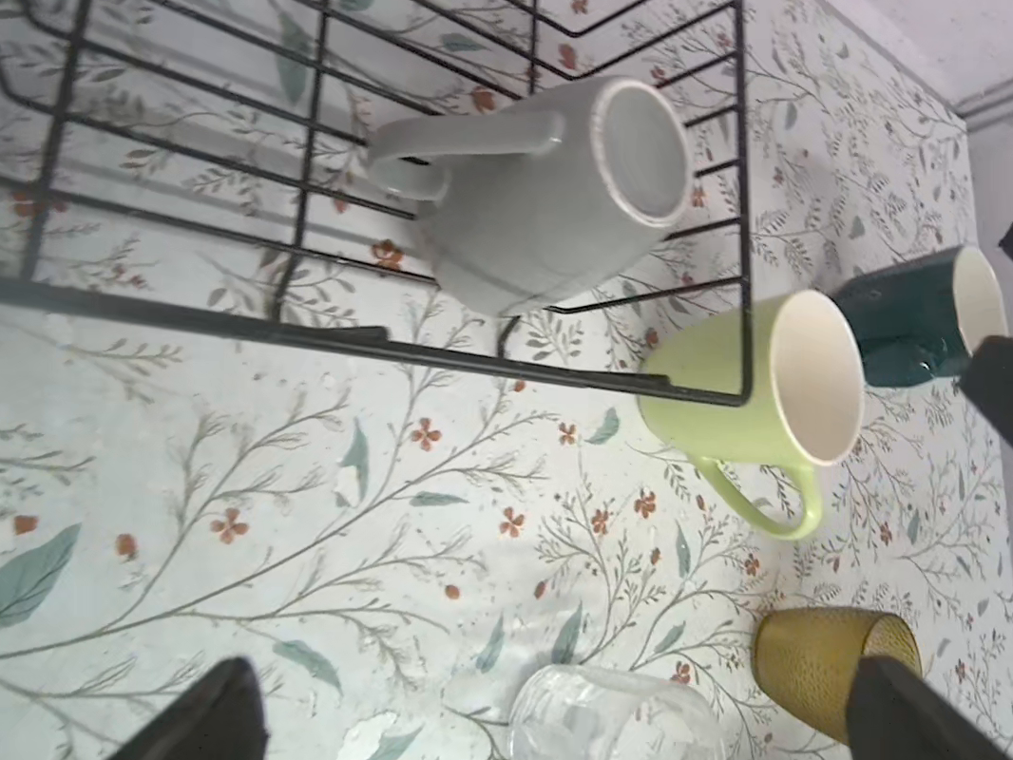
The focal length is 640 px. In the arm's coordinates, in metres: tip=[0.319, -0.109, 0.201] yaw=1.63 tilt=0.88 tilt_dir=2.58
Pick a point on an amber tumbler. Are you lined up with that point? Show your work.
Amber tumbler: at (812, 646)
Where the gripper would land if lowered vertically: (261, 562)
Error right in the picture: about 0.293 m
Error up in the picture: about -0.060 m
Picture right, in the arm's axes = (cos(yaw), sin(yaw)) = (cos(1.63), sin(1.63)) = (-0.059, 0.998)
Picture up, in the arm's axes = (-sin(yaw), cos(yaw)) = (-0.998, -0.059)
Move = error right * picture right + error up * picture up = 0.293 * (-0.059, 0.998) + (-0.060) * (-0.998, -0.059) = (0.043, 0.296) m
Goal = tip + move = (0.319, -0.109) + (0.043, 0.296) = (0.362, 0.187) m
Length of the move = sqrt(0.043^2 + 0.296^2) = 0.299 m
Lined up (within 0.02 m)? 0.299 >= 0.02, so no
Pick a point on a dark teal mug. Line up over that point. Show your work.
Dark teal mug: at (919, 309)
Where the gripper would land if lowered vertically: (261, 562)
Error right in the picture: about 0.381 m
Error up in the picture: about 0.134 m
Picture right, in the arm's axes = (cos(yaw), sin(yaw)) = (cos(1.63), sin(1.63)) = (-0.059, 0.998)
Picture up, in the arm's axes = (-sin(yaw), cos(yaw)) = (-0.998, -0.059)
Move = error right * picture right + error up * picture up = 0.381 * (-0.059, 0.998) + 0.134 * (-0.998, -0.059) = (-0.156, 0.372) m
Goal = tip + move = (0.319, -0.109) + (-0.156, 0.372) = (0.163, 0.263) m
Length of the move = sqrt((-0.156)^2 + 0.372^2) = 0.403 m
Already lined up (within 0.02 m)? 0.403 >= 0.02, so no
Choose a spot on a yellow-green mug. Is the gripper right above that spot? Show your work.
Yellow-green mug: at (824, 412)
Where the gripper would land if lowered vertically: (261, 562)
Error right in the picture: about 0.259 m
Error up in the picture: about 0.062 m
Picture right, in the arm's axes = (cos(yaw), sin(yaw)) = (cos(1.63), sin(1.63)) = (-0.059, 0.998)
Picture up, in the arm's axes = (-sin(yaw), cos(yaw)) = (-0.998, -0.059)
Move = error right * picture right + error up * picture up = 0.259 * (-0.059, 0.998) + 0.062 * (-0.998, -0.059) = (-0.077, 0.255) m
Goal = tip + move = (0.319, -0.109) + (-0.077, 0.255) = (0.242, 0.146) m
Length of the move = sqrt((-0.077)^2 + 0.255^2) = 0.266 m
Lined up (within 0.02 m)? 0.266 >= 0.02, so no
